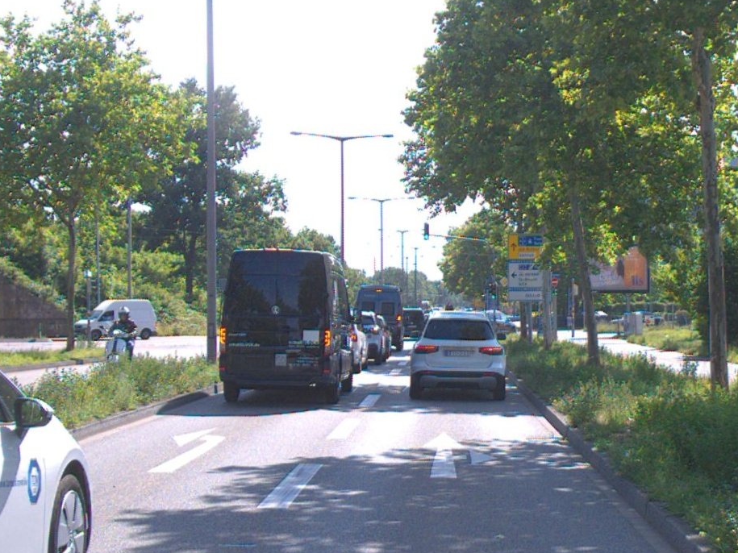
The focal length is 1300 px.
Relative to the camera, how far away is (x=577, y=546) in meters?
8.83

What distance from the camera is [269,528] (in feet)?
31.2

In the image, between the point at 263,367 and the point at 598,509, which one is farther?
the point at 263,367

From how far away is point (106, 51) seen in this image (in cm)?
5136

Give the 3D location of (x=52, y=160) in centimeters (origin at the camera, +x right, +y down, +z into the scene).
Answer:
(-1161, -407, 4925)

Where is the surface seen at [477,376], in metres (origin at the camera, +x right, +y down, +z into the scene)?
(1.99, 1.76, 23.79)

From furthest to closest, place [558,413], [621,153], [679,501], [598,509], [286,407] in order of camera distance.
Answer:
[621,153], [286,407], [558,413], [598,509], [679,501]

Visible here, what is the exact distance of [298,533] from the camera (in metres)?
9.44

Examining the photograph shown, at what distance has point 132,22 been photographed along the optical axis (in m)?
51.8

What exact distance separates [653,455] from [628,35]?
19.3ft

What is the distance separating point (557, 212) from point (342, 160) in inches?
1279

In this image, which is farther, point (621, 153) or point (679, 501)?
point (621, 153)

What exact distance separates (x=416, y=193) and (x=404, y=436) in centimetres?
4442

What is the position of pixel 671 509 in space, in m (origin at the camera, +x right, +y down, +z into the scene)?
(2.23, 1.64, 9.43)

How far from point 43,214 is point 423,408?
34.0 meters

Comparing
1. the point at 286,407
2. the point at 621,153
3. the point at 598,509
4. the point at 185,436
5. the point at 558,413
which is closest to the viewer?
the point at 598,509

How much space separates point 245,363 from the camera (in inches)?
863

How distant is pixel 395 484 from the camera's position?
39.7 ft

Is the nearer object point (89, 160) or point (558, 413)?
point (558, 413)

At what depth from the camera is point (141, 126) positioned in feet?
159

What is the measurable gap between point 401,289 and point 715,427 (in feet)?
148

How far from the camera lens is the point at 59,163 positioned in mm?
48627

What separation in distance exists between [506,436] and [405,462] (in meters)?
3.51
